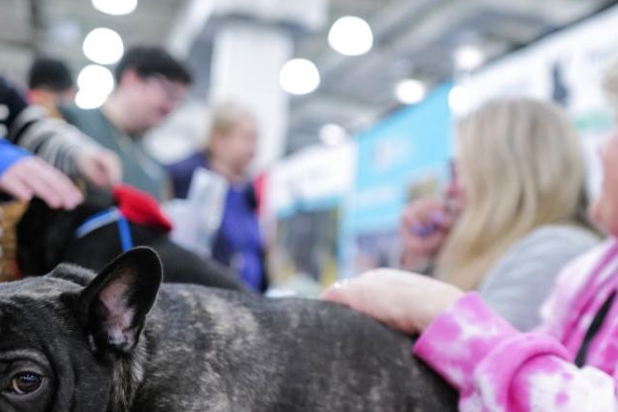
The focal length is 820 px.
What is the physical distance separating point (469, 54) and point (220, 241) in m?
5.75

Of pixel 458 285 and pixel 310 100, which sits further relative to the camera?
pixel 310 100

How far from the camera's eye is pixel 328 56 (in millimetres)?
14448

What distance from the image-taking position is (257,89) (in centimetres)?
993

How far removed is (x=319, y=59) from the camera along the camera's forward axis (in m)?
14.9

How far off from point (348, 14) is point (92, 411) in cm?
1152

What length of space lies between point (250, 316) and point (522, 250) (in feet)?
3.30

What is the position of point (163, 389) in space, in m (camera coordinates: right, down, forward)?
(-0.20, 0.26, 1.15)

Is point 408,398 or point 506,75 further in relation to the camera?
point 506,75

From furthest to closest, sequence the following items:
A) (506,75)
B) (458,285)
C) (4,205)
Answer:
(506,75)
(458,285)
(4,205)

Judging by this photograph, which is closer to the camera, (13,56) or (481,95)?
(481,95)

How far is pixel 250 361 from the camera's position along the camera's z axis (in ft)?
4.19

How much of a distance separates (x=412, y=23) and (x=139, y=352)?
36.9 ft

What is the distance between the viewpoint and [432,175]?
5099 millimetres

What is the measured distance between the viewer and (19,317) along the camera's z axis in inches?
40.3

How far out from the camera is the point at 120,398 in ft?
3.65

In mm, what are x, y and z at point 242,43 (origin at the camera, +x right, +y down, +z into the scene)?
(-804, -1960, 9970)

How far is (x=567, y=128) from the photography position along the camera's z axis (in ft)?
8.22

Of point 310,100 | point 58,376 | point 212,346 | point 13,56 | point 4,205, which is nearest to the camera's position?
point 58,376

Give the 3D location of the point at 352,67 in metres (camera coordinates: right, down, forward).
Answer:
(0.78, -2.49, 14.84)

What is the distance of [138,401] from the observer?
114 centimetres

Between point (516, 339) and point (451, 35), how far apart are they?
1045 centimetres

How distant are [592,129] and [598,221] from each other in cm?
179
